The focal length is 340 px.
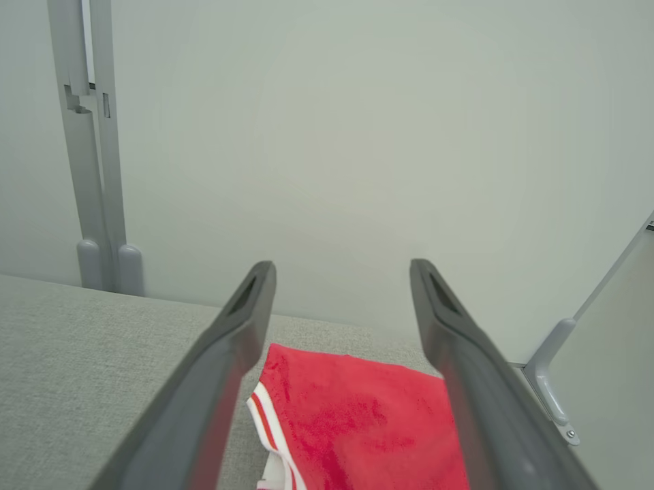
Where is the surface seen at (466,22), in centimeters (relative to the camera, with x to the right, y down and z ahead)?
(20.2, -32.1, 47.1)

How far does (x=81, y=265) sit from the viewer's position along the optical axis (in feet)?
2.05

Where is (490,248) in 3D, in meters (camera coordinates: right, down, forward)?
(0.328, 0.006, 0.670)

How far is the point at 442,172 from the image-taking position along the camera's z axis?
0.58m

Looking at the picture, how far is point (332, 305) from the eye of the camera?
28.22 inches

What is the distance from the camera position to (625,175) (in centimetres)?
60.6

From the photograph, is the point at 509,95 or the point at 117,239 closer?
the point at 509,95

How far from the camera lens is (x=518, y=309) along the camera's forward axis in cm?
76.1

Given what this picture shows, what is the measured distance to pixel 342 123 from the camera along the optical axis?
530 mm

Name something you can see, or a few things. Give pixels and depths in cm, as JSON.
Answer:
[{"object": "pale wall", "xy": [336, 137], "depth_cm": 54.0}, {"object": "red garment", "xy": [357, 416], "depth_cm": 22.7}]

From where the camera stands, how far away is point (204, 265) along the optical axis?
649 millimetres

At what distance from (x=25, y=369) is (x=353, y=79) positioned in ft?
1.66

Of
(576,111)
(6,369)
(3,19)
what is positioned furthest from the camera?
(576,111)

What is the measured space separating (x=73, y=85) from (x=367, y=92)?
436mm

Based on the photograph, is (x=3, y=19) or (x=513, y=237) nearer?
(x=3, y=19)

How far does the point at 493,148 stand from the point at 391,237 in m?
0.23

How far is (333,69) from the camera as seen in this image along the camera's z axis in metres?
0.49

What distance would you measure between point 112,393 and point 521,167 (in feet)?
2.16
